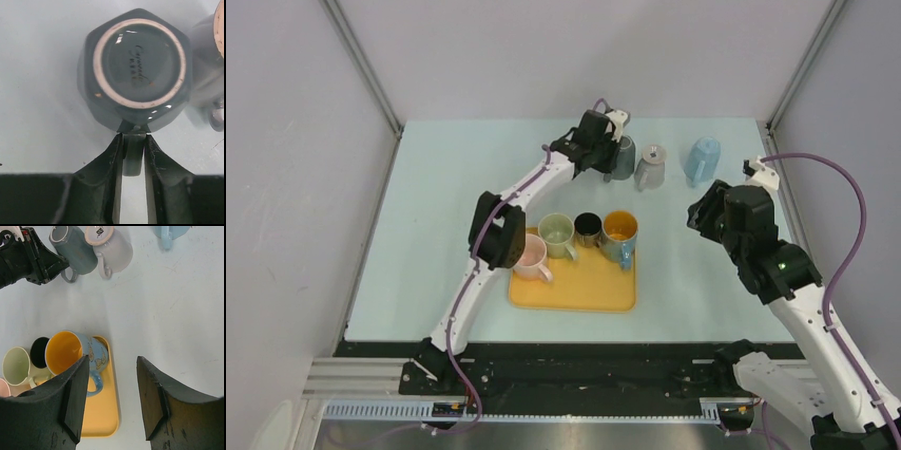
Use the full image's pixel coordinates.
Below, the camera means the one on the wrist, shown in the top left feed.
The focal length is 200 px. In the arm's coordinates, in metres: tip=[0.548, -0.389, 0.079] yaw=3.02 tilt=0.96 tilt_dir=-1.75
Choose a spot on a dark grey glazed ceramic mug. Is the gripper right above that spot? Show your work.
Dark grey glazed ceramic mug: pixel (134, 67)
Spot straight below the gripper: (134, 138)
Offset right in the picture ≈ -0.005 m
Offset up in the picture ≈ 0.038 m
Picture right, in the arm's axes = (cos(yaw), sin(yaw)) = (cos(3.02), sin(3.02)) = (-0.993, 0.121)
Picture up, in the arm's axes = (-sin(yaw), cos(yaw)) = (-0.121, -0.993)
Move = offset right * picture right + offset up * picture up = -0.005 * (-0.993, 0.121) + 0.038 * (-0.121, -0.993) = (0.000, -0.038) m
Target = tip + move = (0.548, -0.389) + (0.000, -0.038) = (0.548, -0.427) m
Distance to move = sqrt(0.000^2 + (-0.038)^2) = 0.038 m
Lined up (within 0.02 m)? 0.038 >= 0.02, so no
